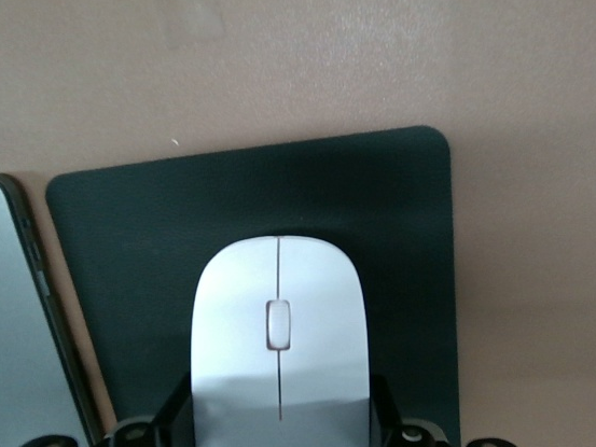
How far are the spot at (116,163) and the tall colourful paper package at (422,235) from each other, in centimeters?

I can't tell, because I don't see any tall colourful paper package.

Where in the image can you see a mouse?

(279,339)

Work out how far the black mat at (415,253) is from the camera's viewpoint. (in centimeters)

16.5 cm or so.

